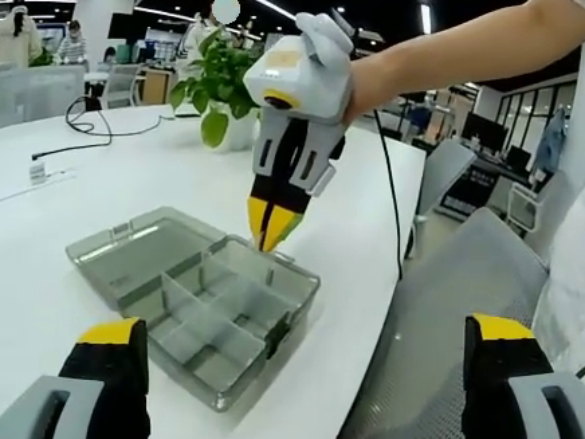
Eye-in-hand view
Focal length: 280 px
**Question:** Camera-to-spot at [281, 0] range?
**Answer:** 426.1 cm

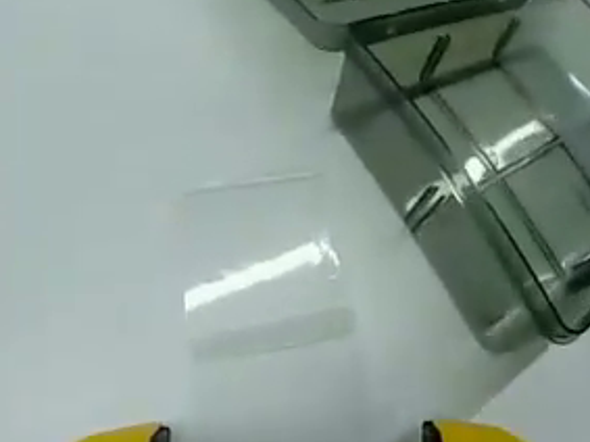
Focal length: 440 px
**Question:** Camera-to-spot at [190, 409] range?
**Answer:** 12.5 cm

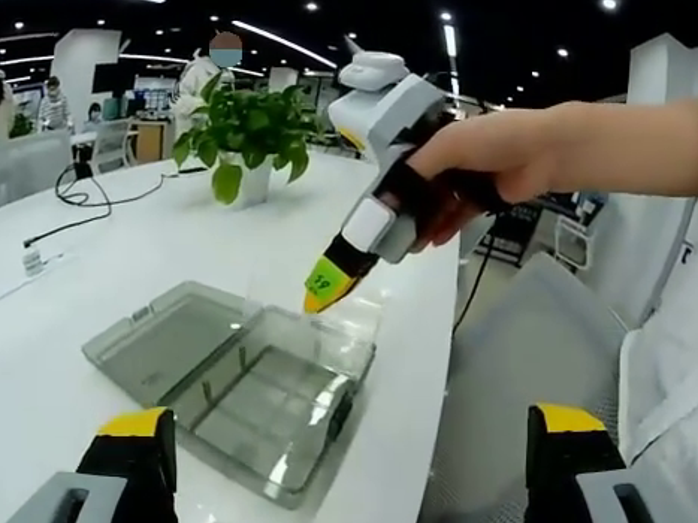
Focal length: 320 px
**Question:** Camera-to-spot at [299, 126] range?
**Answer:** 66.8 cm

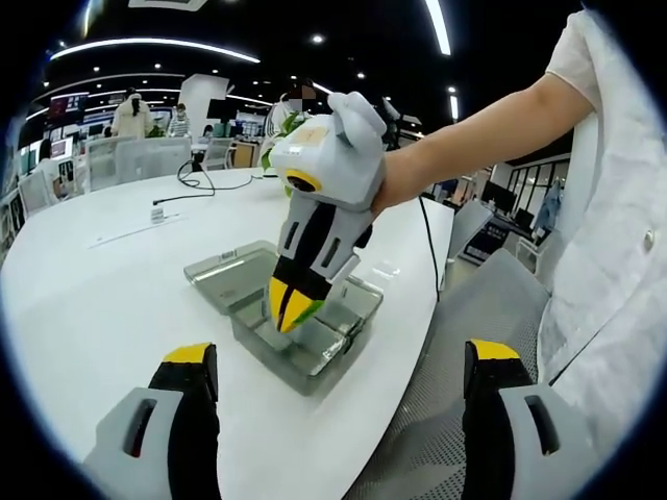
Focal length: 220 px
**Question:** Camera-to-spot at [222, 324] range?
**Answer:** 23.2 cm

